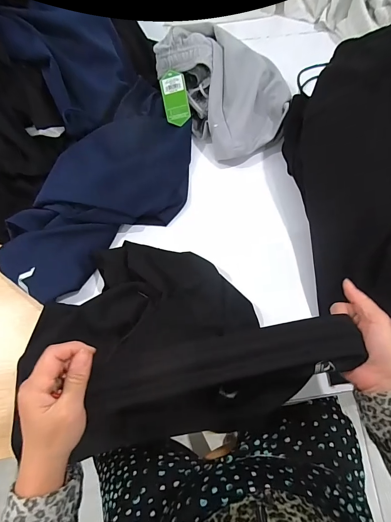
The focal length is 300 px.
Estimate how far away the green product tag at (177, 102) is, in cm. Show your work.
Edges: (170, 71), (181, 127)
Physical size ~ 11.1 cm
Apparent size = sqrt((181 - 170)**2 + (127 - 71)**2) = 57 px
Distance from the camera = focal length * physical size / apparent size = 300 * 11.1 / 57 = 58.4 cm
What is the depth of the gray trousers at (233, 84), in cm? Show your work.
Edges: (172, 26), (259, 149)
Physical size ~ 30.3 cm
Apparent size = sqrt((259 - 172)**2 + (149 - 26)**2) = 151 px
Distance from the camera = focal length * physical size / apparent size = 300 * 30.3 / 151 = 60.2 cm
